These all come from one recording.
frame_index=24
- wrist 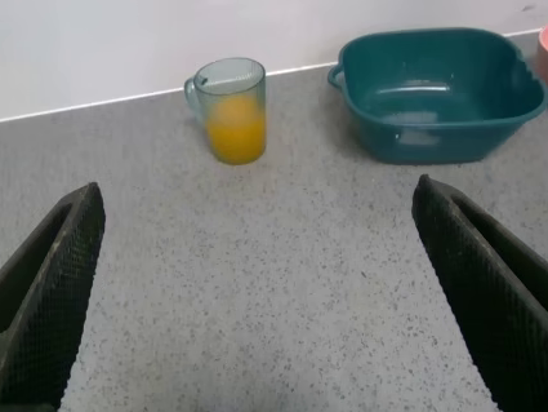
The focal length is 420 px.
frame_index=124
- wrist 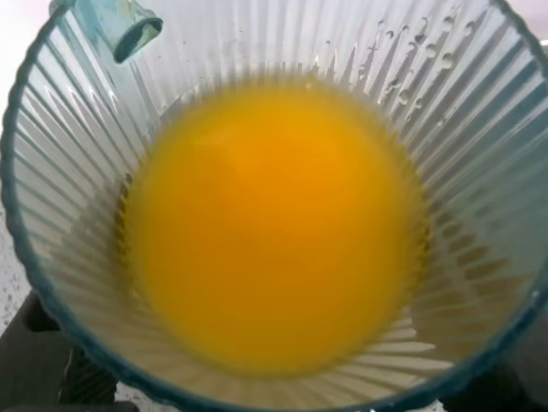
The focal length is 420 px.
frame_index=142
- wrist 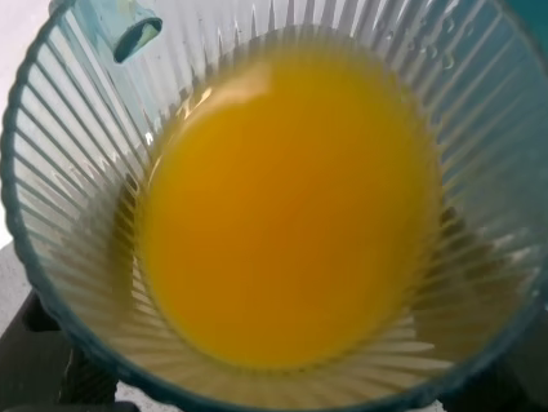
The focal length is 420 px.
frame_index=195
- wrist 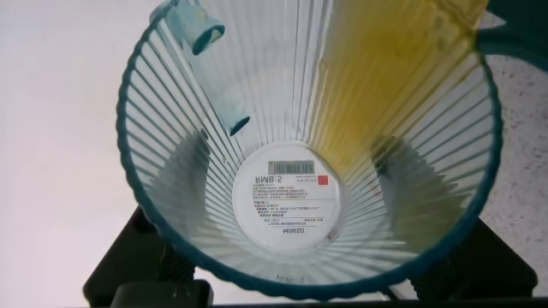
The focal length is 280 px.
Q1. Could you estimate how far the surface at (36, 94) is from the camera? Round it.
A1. about 9 inches

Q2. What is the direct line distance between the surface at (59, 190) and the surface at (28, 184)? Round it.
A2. about 1 inch

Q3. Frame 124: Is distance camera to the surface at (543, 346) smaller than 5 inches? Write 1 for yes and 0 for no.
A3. 1

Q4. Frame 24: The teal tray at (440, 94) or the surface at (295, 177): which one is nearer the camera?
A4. the surface at (295, 177)

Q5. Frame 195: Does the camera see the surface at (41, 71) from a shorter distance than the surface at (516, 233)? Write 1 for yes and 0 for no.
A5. 1

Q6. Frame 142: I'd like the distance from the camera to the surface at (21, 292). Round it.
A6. about 15 inches

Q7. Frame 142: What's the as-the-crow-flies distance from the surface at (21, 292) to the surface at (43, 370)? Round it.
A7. about 15 inches

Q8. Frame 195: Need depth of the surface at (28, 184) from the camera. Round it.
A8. about 9 inches

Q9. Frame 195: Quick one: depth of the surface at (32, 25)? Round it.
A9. about 8 inches

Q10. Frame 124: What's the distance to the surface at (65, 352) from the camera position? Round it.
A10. about 3 inches

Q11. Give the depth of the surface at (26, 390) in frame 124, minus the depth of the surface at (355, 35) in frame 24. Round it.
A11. -24 inches

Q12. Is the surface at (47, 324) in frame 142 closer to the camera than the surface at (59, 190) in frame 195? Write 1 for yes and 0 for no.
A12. 1

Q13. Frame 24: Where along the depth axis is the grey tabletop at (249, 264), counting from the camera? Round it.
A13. about 17 inches

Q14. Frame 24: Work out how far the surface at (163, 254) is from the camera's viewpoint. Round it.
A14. about 17 inches

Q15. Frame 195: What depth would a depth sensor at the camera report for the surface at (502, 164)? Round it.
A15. about 10 inches

